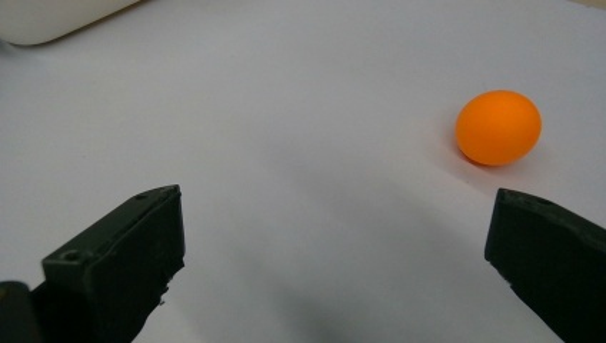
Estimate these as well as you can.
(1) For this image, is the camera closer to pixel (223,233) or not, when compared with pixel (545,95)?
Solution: yes
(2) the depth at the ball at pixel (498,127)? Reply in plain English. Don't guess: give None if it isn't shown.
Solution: 15.6 cm.
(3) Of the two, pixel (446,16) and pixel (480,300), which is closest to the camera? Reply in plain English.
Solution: Pixel (480,300).
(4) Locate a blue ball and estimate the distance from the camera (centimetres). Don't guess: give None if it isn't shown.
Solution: None
